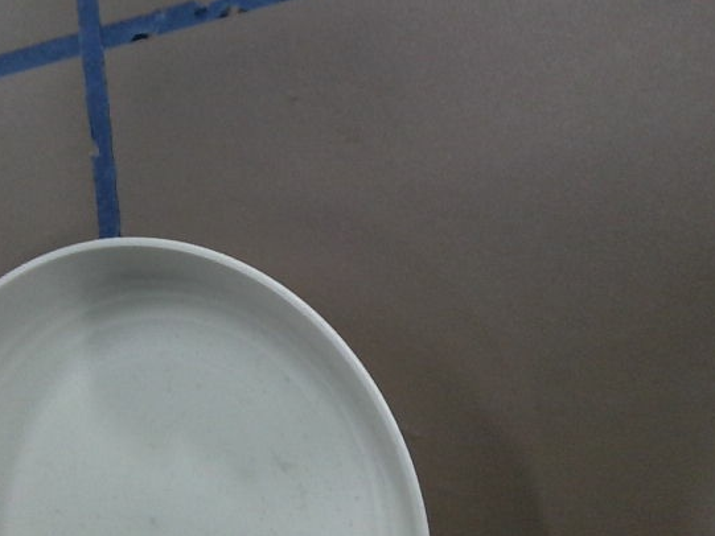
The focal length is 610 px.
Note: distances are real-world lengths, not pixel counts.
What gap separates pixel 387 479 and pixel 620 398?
7.8cm

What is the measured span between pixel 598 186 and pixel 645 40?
5.0 centimetres

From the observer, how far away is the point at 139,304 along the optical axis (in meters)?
0.221

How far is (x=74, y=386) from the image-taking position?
0.230 m

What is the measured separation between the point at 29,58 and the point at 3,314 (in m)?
0.108

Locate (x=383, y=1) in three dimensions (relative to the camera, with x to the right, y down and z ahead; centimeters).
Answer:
(0.9, -9.5, 21.8)

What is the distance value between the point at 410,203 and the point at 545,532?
0.116 meters

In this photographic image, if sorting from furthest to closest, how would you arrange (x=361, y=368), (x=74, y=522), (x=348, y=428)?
1. (x=74, y=522)
2. (x=348, y=428)
3. (x=361, y=368)

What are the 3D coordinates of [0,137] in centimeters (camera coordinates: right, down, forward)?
(-14.8, -5.4, 24.8)

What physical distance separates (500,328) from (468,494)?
5.6 cm

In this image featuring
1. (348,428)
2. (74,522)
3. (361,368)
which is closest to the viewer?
(361,368)

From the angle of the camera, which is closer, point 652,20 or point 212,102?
point 652,20

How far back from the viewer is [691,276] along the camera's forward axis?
0.194 meters

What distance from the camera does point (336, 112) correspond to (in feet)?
0.721

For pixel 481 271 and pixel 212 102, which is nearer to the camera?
pixel 481 271

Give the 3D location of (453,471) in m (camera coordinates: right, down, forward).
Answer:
(0.032, 0.068, 0.205)

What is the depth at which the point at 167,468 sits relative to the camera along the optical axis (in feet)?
0.726

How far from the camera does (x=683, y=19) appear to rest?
19.8 centimetres

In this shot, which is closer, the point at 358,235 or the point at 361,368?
the point at 361,368

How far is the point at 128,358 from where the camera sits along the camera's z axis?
226 millimetres

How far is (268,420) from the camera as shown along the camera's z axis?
214 mm

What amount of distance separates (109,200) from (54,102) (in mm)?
49

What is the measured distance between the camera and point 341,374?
0.194 metres
